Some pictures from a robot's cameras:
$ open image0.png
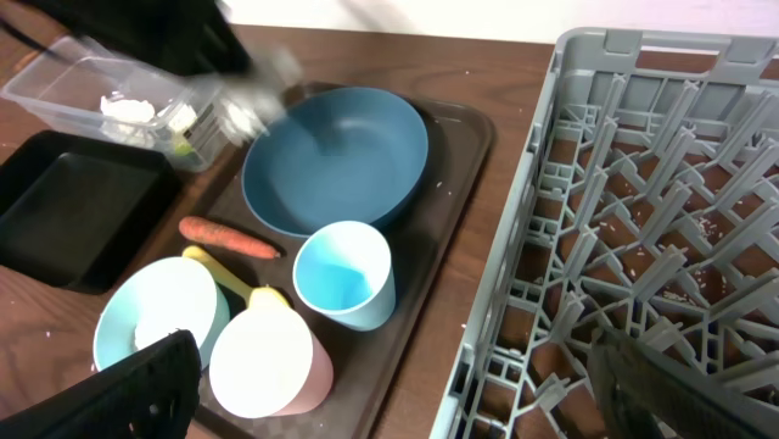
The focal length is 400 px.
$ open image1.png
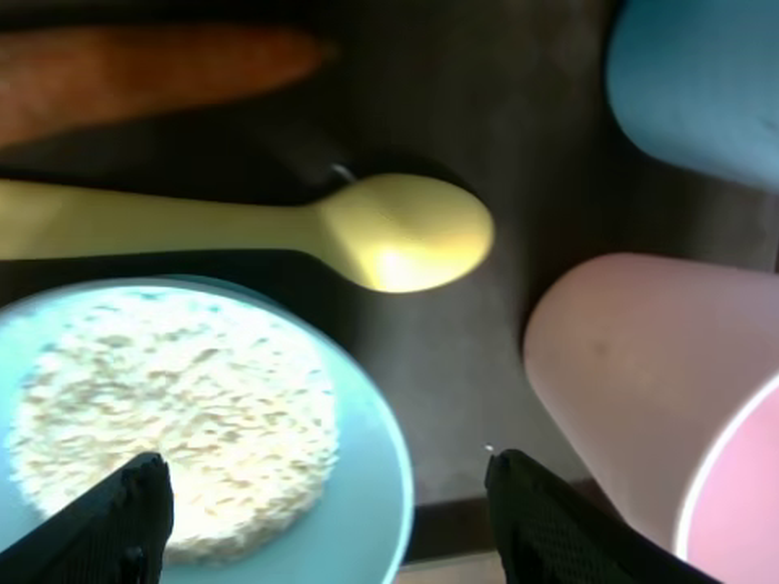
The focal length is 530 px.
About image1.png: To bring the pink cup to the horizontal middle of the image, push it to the left.
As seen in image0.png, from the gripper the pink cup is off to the left.
